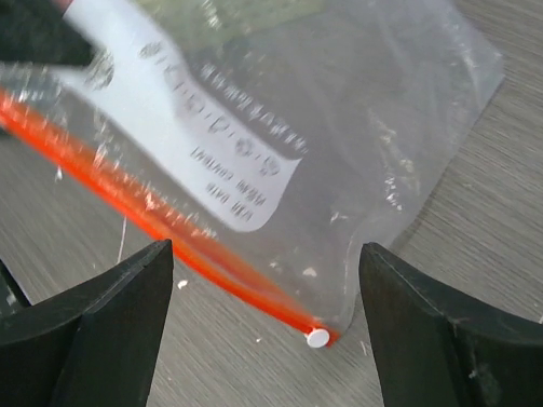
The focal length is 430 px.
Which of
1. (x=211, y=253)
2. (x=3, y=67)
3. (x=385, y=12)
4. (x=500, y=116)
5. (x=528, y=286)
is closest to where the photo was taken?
(x=3, y=67)

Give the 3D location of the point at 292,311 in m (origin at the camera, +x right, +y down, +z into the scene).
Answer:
(0.013, 0.070, 0.275)

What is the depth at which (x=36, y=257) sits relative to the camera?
15.99 inches

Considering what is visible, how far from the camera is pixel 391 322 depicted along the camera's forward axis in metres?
0.114

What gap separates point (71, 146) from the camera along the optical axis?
214mm

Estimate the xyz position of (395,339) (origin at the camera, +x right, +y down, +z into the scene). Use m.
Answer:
(0.032, 0.035, 0.109)

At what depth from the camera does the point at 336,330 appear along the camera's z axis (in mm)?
301

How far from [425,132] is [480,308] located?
0.261 meters

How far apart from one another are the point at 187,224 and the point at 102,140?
6.2 centimetres

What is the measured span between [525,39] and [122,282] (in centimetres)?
35.0

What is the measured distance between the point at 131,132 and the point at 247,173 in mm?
62

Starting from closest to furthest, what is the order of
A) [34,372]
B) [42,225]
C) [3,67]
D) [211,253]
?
1. [34,372]
2. [3,67]
3. [211,253]
4. [42,225]

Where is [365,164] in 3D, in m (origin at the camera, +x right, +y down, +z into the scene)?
(0.074, -0.030, 0.332)

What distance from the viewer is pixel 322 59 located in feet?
1.215

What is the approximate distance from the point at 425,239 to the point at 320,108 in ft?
0.452

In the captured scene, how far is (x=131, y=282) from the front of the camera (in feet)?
0.351

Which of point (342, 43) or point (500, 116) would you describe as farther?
point (342, 43)

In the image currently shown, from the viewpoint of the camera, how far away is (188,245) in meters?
0.240

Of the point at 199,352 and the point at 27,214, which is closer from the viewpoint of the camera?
the point at 199,352

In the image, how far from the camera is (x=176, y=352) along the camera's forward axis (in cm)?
33.4

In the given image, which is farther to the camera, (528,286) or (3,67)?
(528,286)

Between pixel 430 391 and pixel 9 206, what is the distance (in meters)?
0.468

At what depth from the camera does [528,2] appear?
1.083ft
